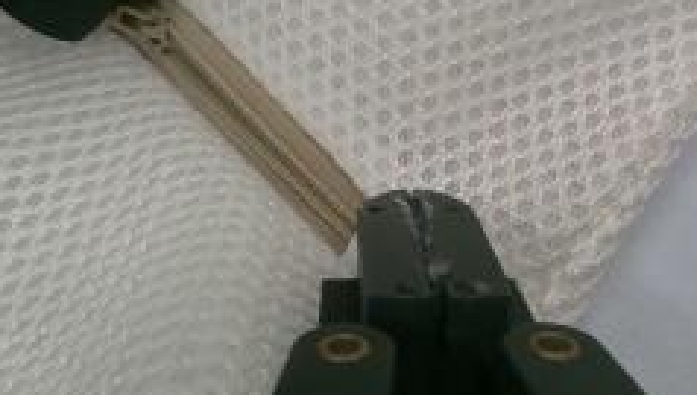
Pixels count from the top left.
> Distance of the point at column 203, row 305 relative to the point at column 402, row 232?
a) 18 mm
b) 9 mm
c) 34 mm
c)
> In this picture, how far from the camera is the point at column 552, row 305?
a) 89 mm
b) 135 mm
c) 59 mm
a)
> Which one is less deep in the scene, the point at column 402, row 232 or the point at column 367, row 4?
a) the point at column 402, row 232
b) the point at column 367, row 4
a)
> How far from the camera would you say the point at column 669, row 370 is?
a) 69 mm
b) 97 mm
b)
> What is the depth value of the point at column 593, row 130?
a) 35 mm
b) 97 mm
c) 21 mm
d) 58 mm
b)
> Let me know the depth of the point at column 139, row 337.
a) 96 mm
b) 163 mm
a)
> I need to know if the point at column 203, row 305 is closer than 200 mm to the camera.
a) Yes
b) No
a)
